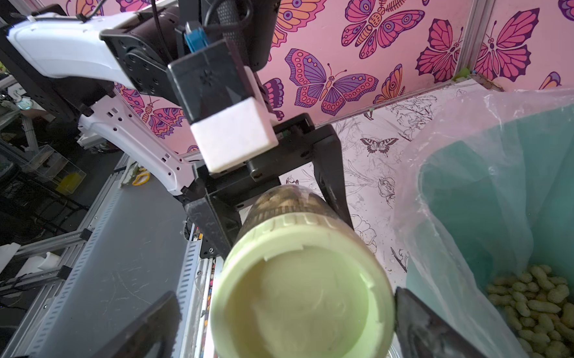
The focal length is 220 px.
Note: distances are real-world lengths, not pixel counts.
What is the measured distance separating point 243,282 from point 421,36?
76.5 cm

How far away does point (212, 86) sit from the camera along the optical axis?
0.287 feet

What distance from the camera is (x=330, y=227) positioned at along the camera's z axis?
87 millimetres

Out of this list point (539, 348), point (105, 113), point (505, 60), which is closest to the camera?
point (539, 348)

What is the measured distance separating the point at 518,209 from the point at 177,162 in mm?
509

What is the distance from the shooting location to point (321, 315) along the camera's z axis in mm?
96

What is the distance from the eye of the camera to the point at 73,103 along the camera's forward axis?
0.32 meters

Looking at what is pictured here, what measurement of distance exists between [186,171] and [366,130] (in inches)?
18.73

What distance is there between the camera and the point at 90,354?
455 millimetres

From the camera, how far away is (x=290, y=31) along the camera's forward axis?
1.886ft

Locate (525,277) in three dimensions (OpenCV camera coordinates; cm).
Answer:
(32.2, 12.5, 29.7)

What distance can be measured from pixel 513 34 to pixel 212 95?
30.03 inches

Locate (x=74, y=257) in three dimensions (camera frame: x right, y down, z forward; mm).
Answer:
(-644, 222, 656)

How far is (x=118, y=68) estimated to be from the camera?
215 mm

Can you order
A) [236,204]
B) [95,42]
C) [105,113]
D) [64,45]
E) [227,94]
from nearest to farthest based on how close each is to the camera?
1. [227,94]
2. [236,204]
3. [95,42]
4. [64,45]
5. [105,113]

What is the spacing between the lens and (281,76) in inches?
25.63

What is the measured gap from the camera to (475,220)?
25.2 cm

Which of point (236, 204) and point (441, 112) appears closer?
point (236, 204)

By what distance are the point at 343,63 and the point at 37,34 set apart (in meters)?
0.62

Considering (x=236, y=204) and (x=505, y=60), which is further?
(x=505, y=60)

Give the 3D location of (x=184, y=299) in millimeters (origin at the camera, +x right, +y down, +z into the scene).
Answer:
(-222, 243, 470)

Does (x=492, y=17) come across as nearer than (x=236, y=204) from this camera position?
No

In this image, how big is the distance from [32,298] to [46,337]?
0.18m
